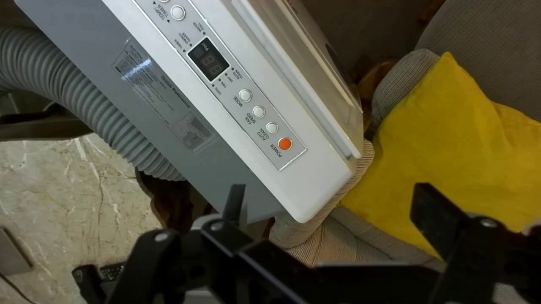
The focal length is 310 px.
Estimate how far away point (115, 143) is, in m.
0.621
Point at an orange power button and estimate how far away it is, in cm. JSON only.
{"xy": [284, 142], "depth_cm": 39.0}
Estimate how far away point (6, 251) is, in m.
0.869
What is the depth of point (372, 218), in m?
0.774
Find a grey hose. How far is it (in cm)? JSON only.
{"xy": [38, 71], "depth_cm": 60.0}
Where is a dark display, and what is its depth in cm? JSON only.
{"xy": [207, 58], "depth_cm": 35.5}
